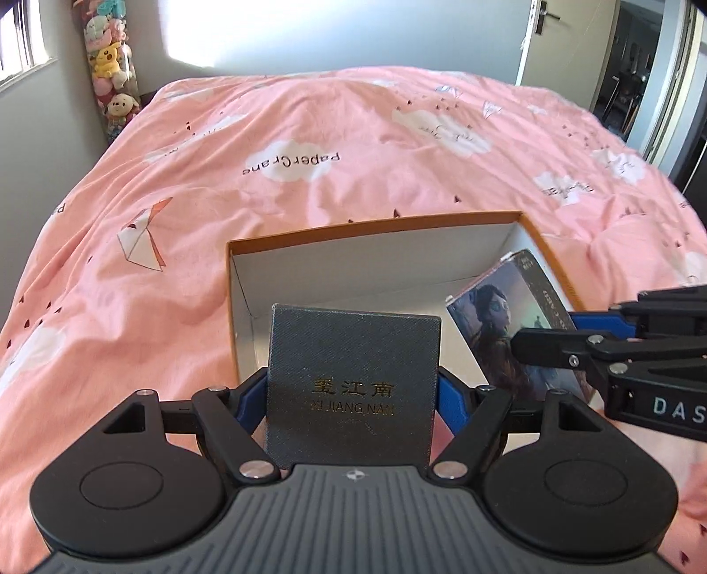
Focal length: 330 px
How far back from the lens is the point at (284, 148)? About 51.1 cm.
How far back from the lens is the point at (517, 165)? About 59.7 cm.
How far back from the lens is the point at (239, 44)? About 134.3 cm.
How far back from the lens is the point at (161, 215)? About 35.8 cm.
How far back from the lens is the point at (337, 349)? About 12.2 cm.
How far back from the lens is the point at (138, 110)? About 134.8 cm.
